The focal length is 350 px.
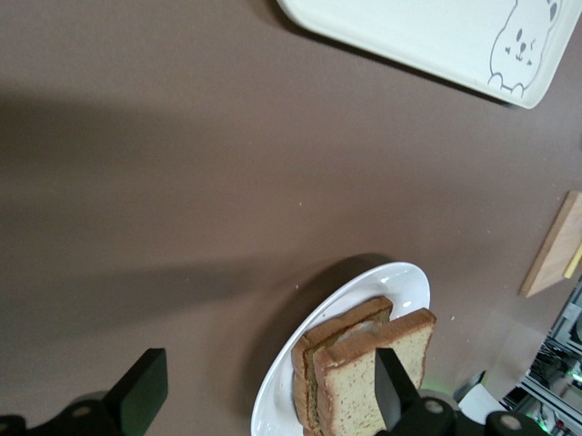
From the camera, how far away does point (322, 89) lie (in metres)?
0.222

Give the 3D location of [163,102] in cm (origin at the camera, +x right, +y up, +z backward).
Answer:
(-6.3, 5.8, -16.9)

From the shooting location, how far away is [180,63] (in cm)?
16.7

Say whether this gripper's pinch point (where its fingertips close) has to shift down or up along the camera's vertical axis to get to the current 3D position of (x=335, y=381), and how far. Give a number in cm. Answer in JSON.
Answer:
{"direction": "down", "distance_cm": 6.3}

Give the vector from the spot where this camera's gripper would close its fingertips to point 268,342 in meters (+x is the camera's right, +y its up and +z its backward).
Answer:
(-0.011, -0.038, -0.127)

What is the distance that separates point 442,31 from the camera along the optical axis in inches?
10.39

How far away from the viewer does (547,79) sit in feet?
1.245

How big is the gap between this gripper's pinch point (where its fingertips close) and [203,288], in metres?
0.082

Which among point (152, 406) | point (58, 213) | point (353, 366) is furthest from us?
point (353, 366)

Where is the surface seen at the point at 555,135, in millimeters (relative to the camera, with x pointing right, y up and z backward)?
(376, 124, -502)

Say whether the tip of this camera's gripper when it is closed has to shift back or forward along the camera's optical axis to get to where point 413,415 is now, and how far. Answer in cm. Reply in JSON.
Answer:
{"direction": "back", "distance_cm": 6.4}

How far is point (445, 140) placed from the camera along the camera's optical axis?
0.332 metres

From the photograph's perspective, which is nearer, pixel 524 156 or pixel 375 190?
pixel 375 190

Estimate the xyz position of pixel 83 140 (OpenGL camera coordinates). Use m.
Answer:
(-0.093, 0.036, -0.155)

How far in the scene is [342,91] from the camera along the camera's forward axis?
0.233 metres

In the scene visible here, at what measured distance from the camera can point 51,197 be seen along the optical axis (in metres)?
0.156

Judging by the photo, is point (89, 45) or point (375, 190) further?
point (375, 190)

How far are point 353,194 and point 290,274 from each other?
0.080m

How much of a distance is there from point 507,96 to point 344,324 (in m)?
0.277

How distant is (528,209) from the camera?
0.560 m

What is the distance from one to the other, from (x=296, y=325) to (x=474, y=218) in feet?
0.921

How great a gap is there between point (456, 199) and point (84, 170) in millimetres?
362

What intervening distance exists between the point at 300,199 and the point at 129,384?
0.526ft

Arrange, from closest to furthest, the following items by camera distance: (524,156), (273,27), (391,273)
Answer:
1. (273,27)
2. (391,273)
3. (524,156)

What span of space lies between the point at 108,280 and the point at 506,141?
43.7 centimetres

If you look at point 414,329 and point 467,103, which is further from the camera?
point 467,103

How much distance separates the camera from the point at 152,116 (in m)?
0.168
